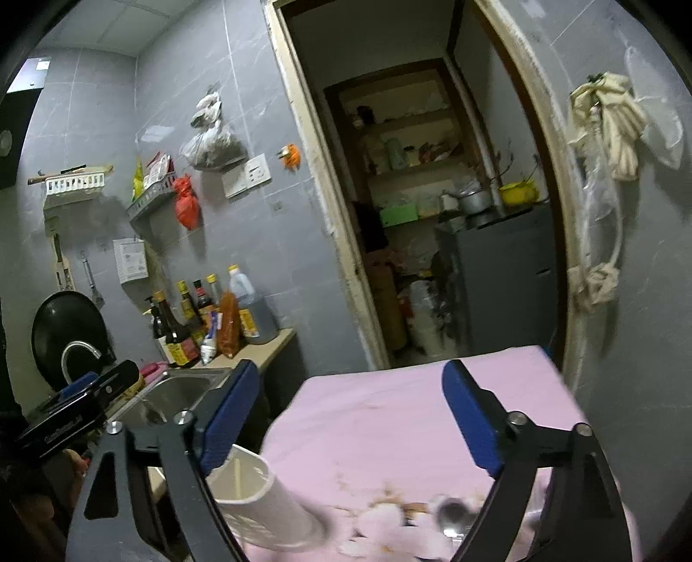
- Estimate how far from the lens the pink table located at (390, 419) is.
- Roughly 35.1 cm.
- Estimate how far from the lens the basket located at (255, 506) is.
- Roughly 15.1 cm.
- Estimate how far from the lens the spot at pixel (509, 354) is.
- Roughly 40.3 cm.
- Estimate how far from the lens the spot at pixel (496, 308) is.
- Roughly 102.4 cm.
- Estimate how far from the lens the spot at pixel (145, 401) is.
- Roughly 61.1 cm.
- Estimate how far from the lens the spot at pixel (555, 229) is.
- Roughly 65.9 cm.
